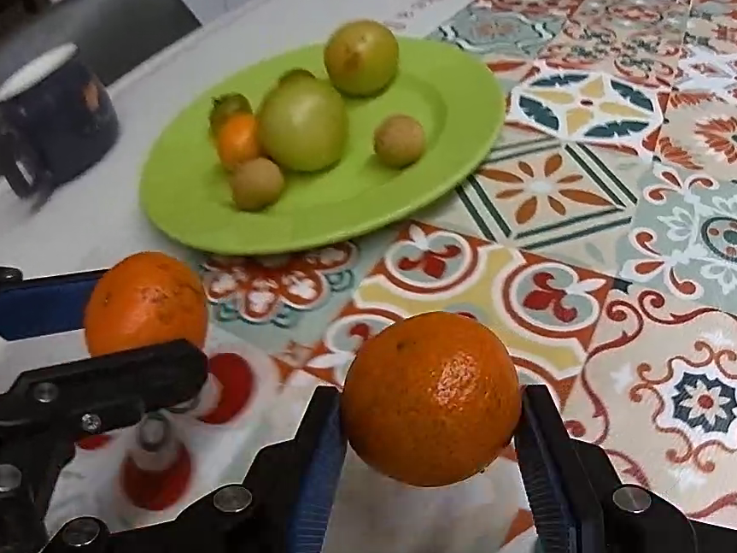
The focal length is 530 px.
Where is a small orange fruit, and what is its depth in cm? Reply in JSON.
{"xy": [429, 392], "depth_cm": 9.9}
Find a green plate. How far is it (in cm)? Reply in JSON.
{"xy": [444, 87], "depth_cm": 31.3}
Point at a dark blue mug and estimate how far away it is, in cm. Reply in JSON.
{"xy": [60, 126], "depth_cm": 30.5}
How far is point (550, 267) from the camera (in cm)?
22.3
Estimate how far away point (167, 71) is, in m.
0.451
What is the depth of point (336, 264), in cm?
24.0
